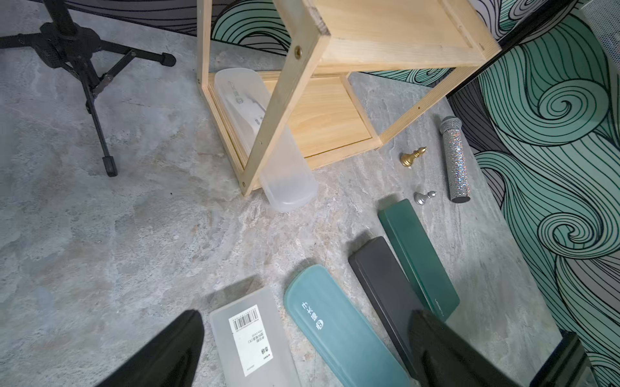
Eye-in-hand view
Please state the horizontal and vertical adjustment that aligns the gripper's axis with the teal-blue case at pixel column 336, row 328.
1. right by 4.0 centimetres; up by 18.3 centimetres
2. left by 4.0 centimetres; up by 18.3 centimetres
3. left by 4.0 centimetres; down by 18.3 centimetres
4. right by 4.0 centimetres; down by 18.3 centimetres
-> 4. right by 4.0 centimetres; down by 18.3 centimetres
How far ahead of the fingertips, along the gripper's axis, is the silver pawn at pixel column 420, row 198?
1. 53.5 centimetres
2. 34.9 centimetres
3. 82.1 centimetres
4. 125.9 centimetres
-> 2. 34.9 centimetres
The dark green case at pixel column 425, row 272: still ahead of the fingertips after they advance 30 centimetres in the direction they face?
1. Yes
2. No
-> 2. No
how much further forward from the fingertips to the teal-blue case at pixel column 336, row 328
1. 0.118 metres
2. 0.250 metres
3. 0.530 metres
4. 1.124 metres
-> 1. 0.118 metres
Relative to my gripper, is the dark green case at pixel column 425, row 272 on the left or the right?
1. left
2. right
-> 2. right
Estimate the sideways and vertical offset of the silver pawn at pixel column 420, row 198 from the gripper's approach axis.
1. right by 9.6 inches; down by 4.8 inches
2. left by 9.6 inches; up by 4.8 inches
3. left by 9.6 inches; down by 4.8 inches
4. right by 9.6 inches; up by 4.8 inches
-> 1. right by 9.6 inches; down by 4.8 inches
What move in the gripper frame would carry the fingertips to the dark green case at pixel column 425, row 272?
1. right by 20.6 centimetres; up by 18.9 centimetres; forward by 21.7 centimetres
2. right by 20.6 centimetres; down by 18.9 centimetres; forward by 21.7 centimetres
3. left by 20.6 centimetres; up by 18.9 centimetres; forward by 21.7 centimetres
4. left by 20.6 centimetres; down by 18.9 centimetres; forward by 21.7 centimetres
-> 2. right by 20.6 centimetres; down by 18.9 centimetres; forward by 21.7 centimetres
